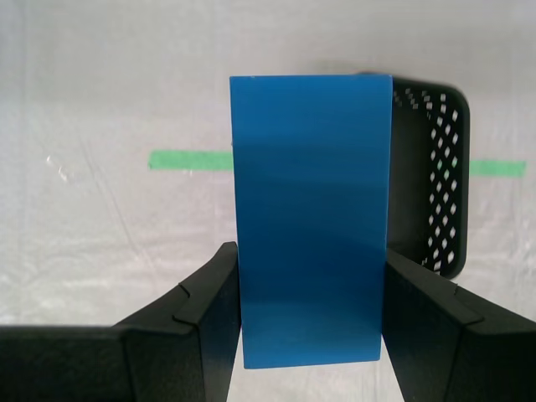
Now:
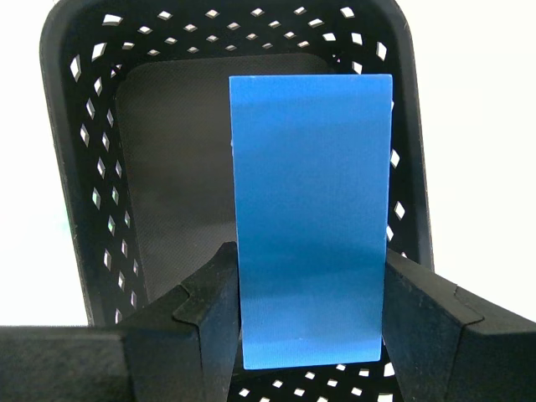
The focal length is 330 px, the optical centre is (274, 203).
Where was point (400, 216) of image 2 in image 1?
[453, 188]
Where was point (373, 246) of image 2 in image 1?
moved
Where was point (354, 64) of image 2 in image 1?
[438, 119]
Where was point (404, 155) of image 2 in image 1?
[460, 160]
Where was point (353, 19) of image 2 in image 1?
[444, 100]
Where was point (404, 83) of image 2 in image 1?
[464, 130]
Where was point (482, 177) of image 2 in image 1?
[492, 190]
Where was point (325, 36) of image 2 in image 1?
[427, 105]
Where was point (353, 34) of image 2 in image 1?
[442, 106]
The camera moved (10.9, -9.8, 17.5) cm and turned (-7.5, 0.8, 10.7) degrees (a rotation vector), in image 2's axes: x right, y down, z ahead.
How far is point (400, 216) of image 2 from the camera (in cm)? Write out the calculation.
Same point in image 1: (453, 188)
Lens distortion: small
Corrected for the turn = (453, 188) rotated by (7.5, -0.8, -10.7) degrees = (441, 111)
Parallax in y = 111 − 216 = -105 px
Pixels from centre = 111 − 203 = -92 px
Depth = (focal length × move down − pixels from centre × move ahead) / parallax = (330 × (-9.8) − (-92) × 17.5) / (-105) = (-3234 − (-1610)) / (-105) = -1624 / (-105) = 15.5 cm
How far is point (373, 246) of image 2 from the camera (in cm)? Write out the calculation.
Same point in image 1: it moved, so can't triangulate
Depth by eye ≈ 8.7 cm
